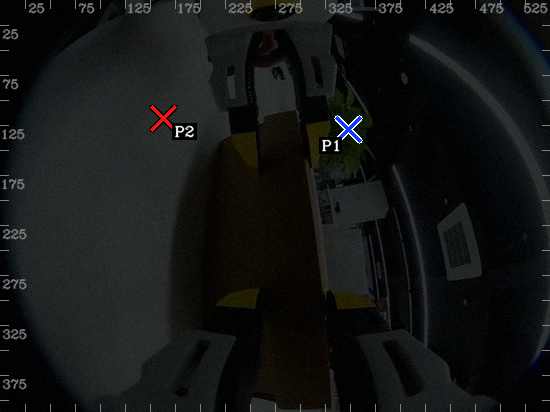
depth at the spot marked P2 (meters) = 0.13
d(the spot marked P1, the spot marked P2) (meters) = 0.63
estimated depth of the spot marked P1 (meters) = 0.61
